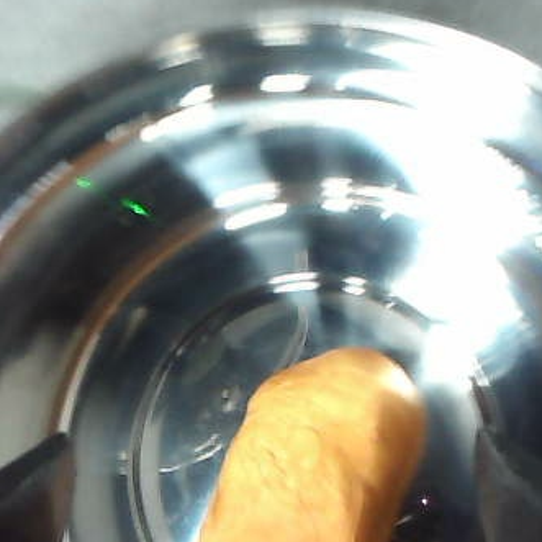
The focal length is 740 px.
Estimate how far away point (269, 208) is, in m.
0.27
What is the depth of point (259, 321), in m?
0.30
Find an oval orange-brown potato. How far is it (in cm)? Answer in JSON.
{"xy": [323, 452], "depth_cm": 21.0}
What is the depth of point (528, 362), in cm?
24.5
